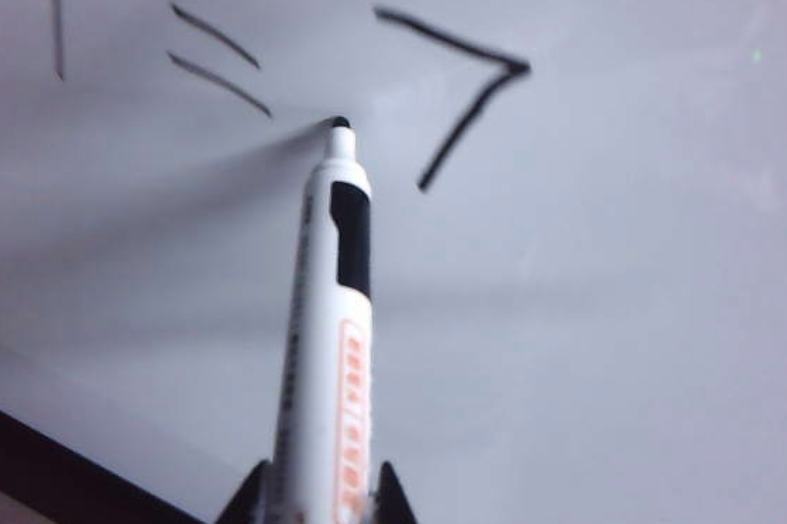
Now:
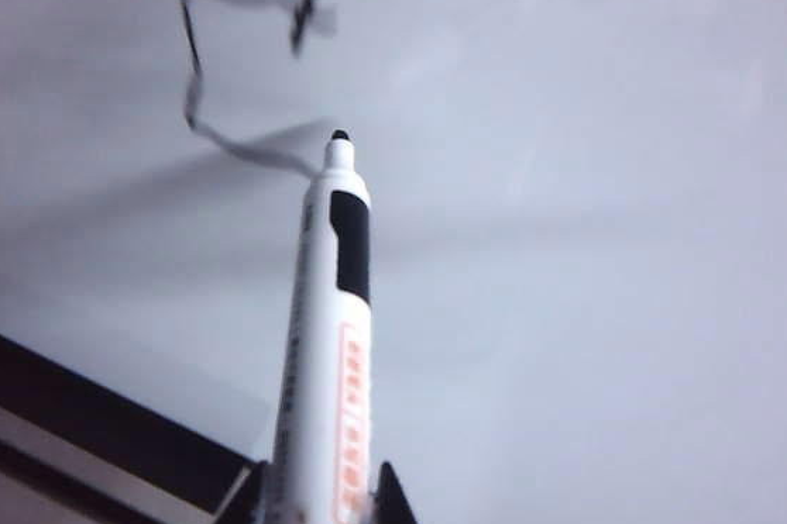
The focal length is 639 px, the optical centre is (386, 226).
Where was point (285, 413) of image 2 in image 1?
on the gripper
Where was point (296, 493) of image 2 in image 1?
on the gripper
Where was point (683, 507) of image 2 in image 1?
out of view
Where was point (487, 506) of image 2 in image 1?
out of view
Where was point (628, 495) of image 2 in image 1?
out of view
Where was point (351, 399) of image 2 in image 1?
on the gripper
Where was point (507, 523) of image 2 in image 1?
out of view
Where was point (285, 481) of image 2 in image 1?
on the gripper
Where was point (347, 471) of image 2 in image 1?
on the gripper
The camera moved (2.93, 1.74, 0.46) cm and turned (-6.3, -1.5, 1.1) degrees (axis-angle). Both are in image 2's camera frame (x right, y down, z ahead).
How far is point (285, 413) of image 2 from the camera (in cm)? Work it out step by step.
Same point in image 1: it moves with the camera, so can't triangulate
Depth ≈ 9.9 cm
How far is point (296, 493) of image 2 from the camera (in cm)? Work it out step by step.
Same point in image 1: it moves with the camera, so can't triangulate
Depth ≈ 8.7 cm
